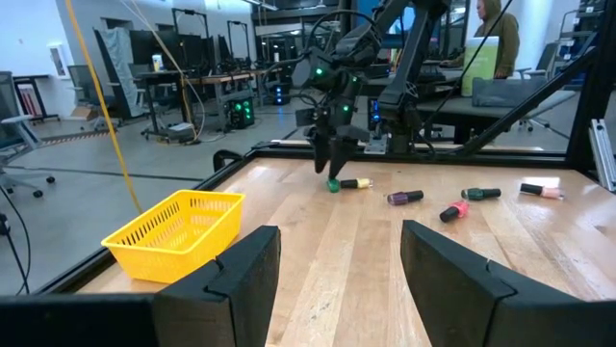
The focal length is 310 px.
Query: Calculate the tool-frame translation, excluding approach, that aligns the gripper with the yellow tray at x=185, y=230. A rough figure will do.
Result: Shift 20 centimeters left and 18 centimeters down.
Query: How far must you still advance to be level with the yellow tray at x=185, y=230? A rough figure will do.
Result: About 31 centimeters along the axis.
